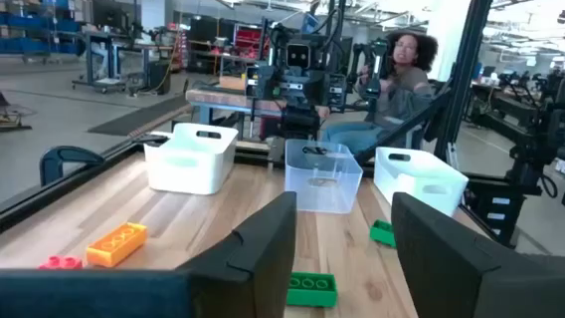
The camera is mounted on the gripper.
- how far do my fingers have to go to hit the yellow-orange block, each way
Give it in centimetres.
- 25.5 centimetres left, 17.6 centimetres down and 20.6 centimetres forward
